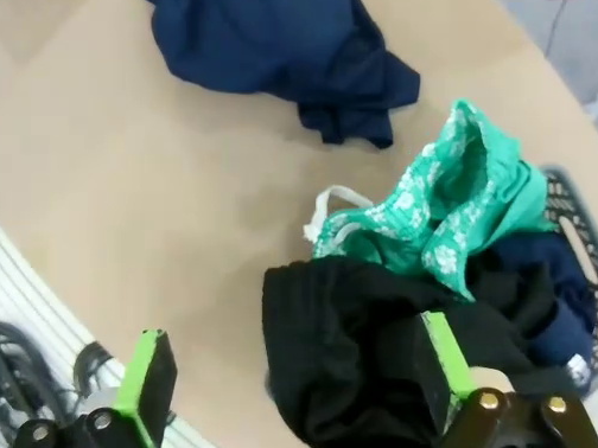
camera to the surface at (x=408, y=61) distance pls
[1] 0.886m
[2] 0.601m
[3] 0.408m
3
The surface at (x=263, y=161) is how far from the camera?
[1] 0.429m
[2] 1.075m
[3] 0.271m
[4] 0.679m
1
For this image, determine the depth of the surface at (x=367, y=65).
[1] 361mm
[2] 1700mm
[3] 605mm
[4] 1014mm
1
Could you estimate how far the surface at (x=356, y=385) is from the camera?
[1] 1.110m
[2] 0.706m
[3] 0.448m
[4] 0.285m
4
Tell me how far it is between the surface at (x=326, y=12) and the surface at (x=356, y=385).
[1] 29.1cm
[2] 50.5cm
1
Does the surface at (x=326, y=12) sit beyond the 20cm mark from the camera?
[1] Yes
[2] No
1
